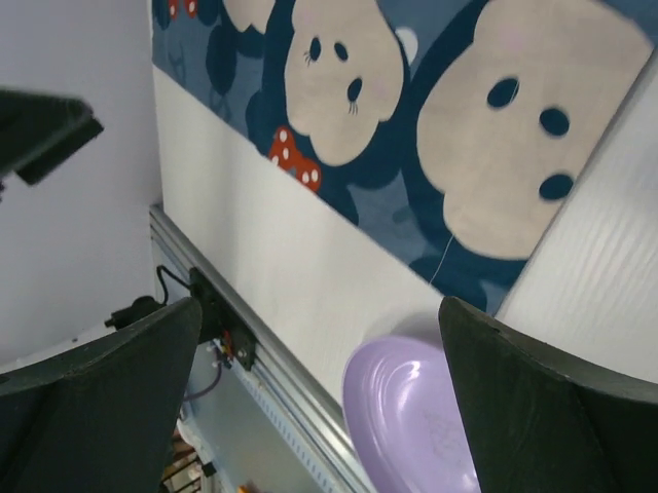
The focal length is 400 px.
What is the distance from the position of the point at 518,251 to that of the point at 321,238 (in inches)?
7.44

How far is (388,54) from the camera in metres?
0.263

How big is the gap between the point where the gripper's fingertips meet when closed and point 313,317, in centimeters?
28.3

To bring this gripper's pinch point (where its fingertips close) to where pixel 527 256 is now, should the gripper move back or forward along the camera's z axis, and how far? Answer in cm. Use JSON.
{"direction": "forward", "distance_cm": 7.8}

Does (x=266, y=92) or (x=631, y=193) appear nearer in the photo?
(x=631, y=193)

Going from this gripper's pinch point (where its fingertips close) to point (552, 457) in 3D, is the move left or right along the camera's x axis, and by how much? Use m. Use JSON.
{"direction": "right", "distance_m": 0.047}

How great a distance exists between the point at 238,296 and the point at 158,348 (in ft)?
1.528

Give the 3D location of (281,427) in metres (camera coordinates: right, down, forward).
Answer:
(-0.066, 0.248, 0.558)

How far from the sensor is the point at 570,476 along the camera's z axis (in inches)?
2.83

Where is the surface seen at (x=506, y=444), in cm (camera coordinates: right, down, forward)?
(4.3, 4.7, 9.6)

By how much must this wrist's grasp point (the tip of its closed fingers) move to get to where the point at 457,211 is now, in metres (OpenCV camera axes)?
(0.085, -0.045, 0.106)

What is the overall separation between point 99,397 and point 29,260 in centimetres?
79.3

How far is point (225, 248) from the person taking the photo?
0.557m

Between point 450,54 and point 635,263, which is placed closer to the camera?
point 635,263

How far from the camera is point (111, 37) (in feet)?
2.035

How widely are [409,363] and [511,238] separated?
14.3 centimetres

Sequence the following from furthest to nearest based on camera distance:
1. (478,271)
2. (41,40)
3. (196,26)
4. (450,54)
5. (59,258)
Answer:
(59,258), (41,40), (196,26), (478,271), (450,54)

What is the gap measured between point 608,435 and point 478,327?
5.3 centimetres

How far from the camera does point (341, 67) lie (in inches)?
11.84

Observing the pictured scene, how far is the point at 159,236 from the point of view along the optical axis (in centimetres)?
77.9

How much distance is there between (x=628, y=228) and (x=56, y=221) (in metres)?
0.814

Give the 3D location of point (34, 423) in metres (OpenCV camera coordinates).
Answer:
(-0.048, 0.028, 0.065)

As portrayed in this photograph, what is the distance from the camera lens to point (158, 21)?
0.543 metres

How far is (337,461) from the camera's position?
46.0 cm

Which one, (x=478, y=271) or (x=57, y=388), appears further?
(x=478, y=271)

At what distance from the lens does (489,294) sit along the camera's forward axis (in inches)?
9.92

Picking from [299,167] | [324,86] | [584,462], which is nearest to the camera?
[584,462]
